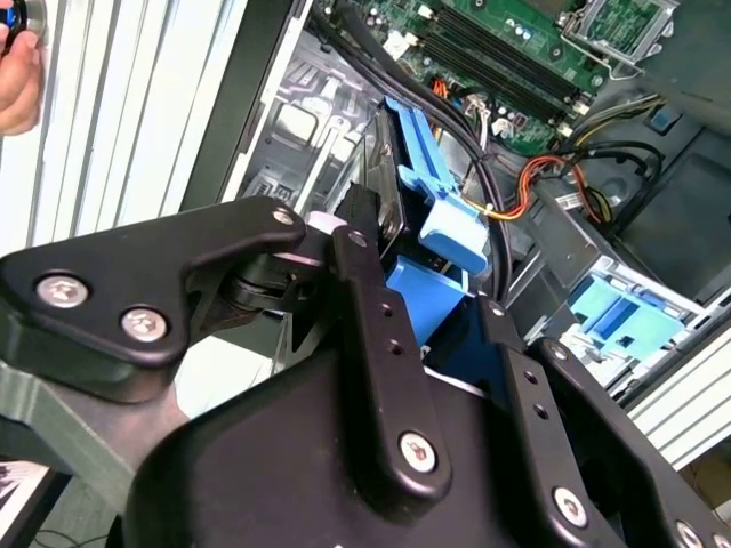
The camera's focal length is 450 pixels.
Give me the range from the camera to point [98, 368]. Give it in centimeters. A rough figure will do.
6 cm.
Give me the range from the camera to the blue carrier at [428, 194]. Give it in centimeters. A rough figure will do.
14 cm.
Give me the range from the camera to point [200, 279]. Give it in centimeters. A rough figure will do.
9 cm.
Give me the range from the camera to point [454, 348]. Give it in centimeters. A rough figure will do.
12 cm.
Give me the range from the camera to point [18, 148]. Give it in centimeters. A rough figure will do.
43 cm.
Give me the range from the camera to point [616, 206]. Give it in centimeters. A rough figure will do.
43 cm.
